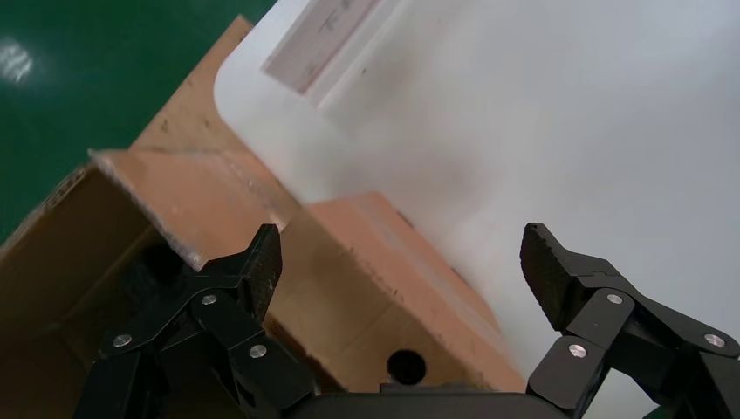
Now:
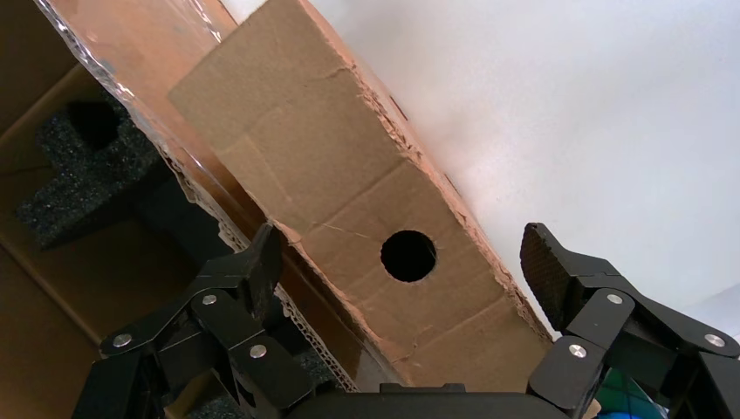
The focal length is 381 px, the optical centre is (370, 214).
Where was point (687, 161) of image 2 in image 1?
[667, 225]
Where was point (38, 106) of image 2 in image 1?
[123, 257]
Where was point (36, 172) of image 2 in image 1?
[116, 306]
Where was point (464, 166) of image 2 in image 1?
[468, 256]
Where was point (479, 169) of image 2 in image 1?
[481, 258]
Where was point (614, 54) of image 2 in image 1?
[575, 149]
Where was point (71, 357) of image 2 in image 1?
out of view
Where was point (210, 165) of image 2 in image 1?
hidden
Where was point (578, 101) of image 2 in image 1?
[555, 190]
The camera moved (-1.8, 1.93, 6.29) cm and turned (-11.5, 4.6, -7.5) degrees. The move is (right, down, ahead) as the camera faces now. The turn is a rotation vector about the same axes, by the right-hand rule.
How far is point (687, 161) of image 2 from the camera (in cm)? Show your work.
Same point in image 1: (667, 225)
Lens distortion: small
Without the rotation = (667, 225) rotated by (11.5, -4.6, 7.5) degrees = (623, 185)
Shift in x = 623 - 687 = -64 px
Pixels from centre = 623 - 370 = 253 px
Depth = (focal length * move right - pixels from centre * move ahead) / shift = (381 * (-1.8) - 253 * 6.29) / (-64) = (-685.8 - 1591.37) / (-64) = -2277.17 / (-64) = 35.6 cm
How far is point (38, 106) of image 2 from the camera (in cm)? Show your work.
Same point in image 1: (123, 257)
Lens distortion: small
Without the rotation = (123, 257) rotated by (11.5, -4.6, 7.5) degrees = (77, 144)
Shift in x = 77 - 38 = 39 px
Pixels from centre = 77 - 370 = -293 px
Depth = (focal length * move right - pixels from centre * move ahead) / shift = (381 * (-1.8) - (-293) * 6.29) / 39 = (-685.8 - (-1842.97)) / 39 = 1157.17 / 39 = 29.7 cm
